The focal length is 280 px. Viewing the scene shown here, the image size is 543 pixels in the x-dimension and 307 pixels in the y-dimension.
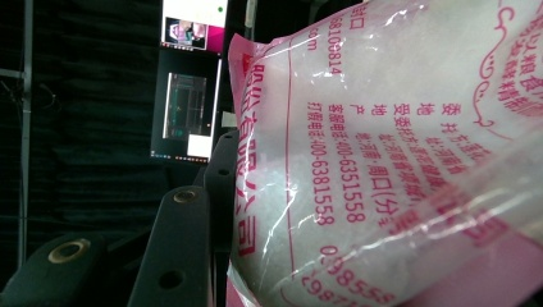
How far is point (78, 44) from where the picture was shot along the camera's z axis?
184.3 centimetres

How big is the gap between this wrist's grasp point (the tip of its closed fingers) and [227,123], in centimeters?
138.9

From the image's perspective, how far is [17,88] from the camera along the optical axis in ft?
6.009

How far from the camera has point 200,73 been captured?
172.8 cm

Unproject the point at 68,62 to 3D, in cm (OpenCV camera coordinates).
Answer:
(-136.2, -61.6, 184.9)

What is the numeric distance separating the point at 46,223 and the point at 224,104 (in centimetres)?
153.8

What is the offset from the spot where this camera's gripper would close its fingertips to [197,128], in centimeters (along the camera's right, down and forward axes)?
(-47.6, -16.7, 164.7)

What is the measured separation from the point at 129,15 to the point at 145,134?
2.645 ft

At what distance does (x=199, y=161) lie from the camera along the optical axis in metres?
1.788

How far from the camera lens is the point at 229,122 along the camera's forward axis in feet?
4.819

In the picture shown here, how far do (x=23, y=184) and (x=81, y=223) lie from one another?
454mm

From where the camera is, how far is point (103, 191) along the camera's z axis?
6.461 ft

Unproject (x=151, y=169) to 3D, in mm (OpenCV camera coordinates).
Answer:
(-856, 113, 1983)

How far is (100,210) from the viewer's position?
198.2 cm

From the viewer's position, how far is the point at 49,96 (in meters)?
1.857

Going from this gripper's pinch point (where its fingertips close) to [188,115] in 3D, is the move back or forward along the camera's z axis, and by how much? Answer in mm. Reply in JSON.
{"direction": "forward", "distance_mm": 1630}

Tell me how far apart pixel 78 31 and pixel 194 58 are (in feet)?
2.768

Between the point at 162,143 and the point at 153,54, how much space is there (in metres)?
0.655

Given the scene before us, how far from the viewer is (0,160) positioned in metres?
1.879

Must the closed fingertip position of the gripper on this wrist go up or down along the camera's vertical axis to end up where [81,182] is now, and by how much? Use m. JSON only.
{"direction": "down", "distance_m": 0.195}

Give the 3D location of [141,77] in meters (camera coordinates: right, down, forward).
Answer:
(-0.900, -0.529, 1.916)

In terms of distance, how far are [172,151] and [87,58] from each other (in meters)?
0.883
